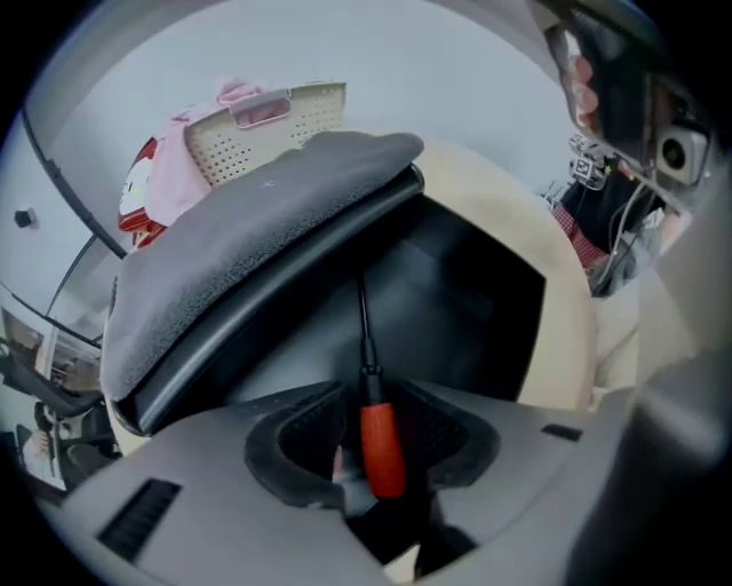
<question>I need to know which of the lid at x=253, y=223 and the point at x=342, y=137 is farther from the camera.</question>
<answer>The point at x=342, y=137, by depth.</answer>
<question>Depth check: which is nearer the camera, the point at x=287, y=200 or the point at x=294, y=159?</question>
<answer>It's the point at x=287, y=200.</answer>
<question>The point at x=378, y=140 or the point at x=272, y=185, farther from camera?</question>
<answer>Looks like the point at x=378, y=140.</answer>
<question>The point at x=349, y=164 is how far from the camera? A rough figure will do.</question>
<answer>Close to 9 cm.</answer>
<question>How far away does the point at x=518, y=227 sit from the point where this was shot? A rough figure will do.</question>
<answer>It's about 21 cm away.</answer>
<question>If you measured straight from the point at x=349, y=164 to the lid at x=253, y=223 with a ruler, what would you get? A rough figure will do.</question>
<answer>Looks like 7 cm.</answer>
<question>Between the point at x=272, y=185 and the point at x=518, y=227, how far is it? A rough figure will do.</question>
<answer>I'd say 32 cm.</answer>
